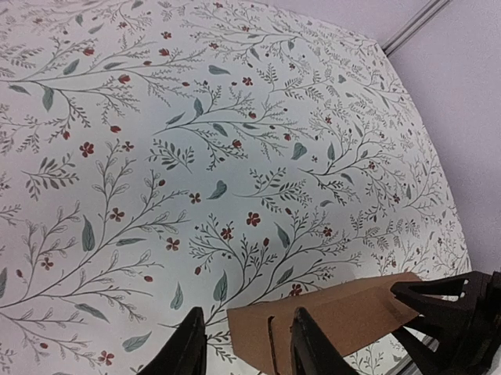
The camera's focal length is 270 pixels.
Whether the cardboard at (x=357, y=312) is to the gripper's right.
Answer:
Yes.
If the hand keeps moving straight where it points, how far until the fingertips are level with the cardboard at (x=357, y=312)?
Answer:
Still 0.057 m.
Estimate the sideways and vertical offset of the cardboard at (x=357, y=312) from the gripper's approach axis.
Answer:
You'd move 0.083 m to the right and 0.077 m down.
